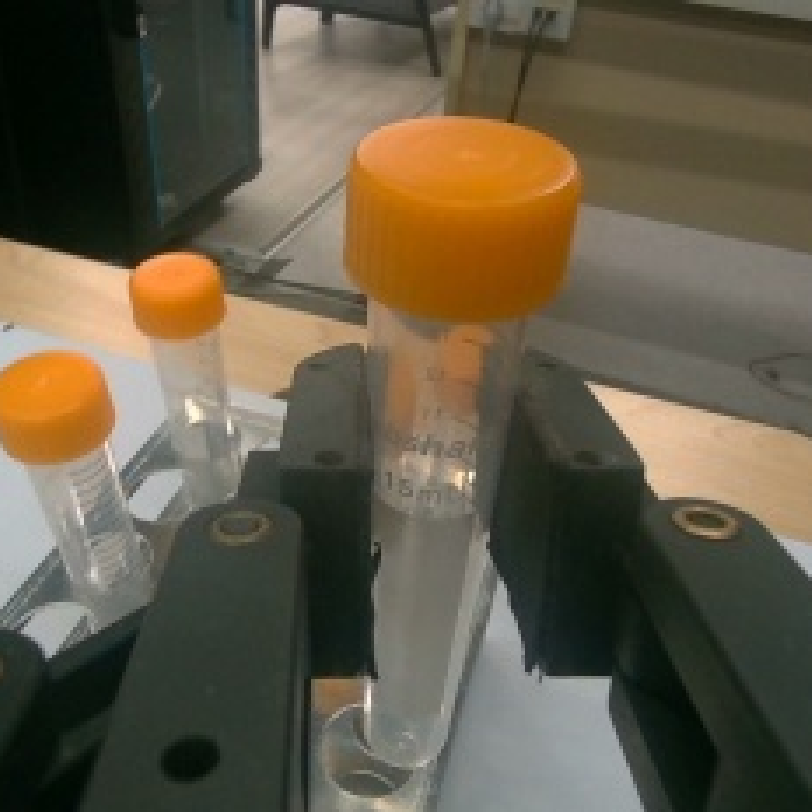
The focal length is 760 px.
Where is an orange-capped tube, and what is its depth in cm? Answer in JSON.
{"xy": [176, 288], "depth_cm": 16.9}
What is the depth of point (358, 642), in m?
0.08
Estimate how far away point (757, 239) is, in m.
1.30
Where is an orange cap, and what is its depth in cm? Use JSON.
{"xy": [50, 411], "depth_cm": 13.4}
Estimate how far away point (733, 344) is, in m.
1.71
